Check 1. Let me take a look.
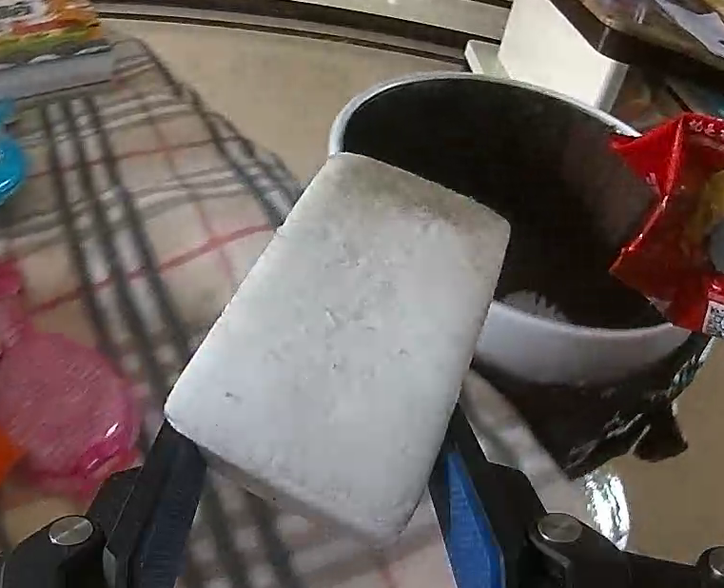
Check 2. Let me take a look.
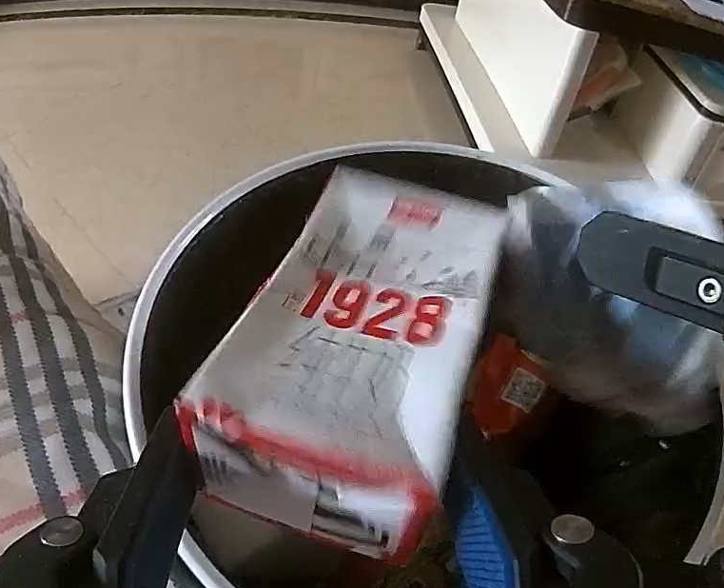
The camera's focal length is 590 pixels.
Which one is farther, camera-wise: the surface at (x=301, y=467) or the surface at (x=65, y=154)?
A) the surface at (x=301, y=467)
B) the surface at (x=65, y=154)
B
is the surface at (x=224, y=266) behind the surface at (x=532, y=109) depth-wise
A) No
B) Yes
A
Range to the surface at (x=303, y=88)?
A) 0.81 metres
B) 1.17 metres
B
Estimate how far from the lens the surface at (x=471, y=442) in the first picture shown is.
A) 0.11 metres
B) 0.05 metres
A
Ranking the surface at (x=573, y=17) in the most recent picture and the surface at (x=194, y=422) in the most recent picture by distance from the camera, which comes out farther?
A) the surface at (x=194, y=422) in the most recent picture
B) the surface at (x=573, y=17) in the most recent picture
B
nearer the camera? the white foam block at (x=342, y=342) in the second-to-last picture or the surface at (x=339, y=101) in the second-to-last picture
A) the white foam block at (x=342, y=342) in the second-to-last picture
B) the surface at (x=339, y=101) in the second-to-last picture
A
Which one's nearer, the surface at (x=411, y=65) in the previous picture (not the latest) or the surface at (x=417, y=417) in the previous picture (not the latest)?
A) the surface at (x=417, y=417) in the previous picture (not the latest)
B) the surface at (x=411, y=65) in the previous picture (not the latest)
A
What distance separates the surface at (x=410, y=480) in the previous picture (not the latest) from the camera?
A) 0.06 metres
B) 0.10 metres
B
